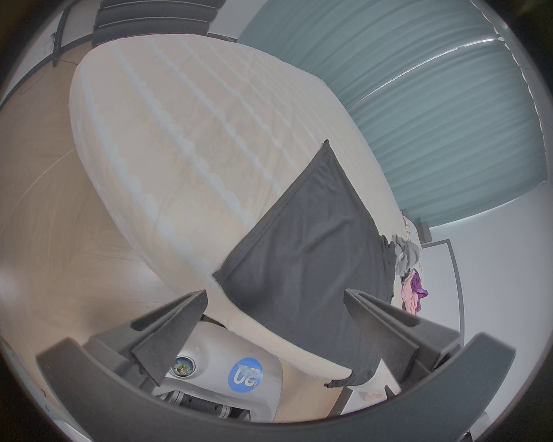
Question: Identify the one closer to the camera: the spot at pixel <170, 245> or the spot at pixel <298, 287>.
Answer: the spot at pixel <170, 245>

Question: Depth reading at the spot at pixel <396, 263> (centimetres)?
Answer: 55.6 centimeters

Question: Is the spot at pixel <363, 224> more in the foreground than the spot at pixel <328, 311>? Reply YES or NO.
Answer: NO

